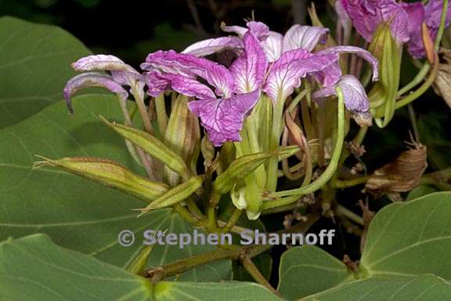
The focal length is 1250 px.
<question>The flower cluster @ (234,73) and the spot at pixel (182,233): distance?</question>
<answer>Approximately 3.1 inches.</answer>
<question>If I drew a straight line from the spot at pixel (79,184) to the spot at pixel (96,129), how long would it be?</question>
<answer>Approximately 1.3 inches.</answer>
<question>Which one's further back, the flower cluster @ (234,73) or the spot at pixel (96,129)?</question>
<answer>The spot at pixel (96,129).</answer>
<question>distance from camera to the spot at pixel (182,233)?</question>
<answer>Approximately 19.6 inches.</answer>
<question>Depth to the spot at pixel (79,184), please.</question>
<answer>Approximately 19.9 inches.</answer>
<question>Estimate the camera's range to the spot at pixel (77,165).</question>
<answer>Approximately 17.4 inches.</answer>
